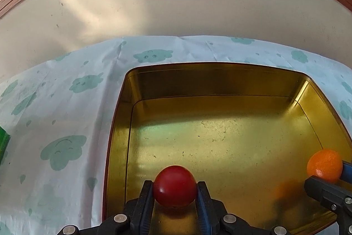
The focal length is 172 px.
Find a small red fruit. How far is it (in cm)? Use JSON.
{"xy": [174, 185], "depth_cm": 10.6}
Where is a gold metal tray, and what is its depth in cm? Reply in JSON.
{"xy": [229, 83], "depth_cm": 19.2}
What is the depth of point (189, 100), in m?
0.205
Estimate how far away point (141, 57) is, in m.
0.270
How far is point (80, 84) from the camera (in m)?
0.237
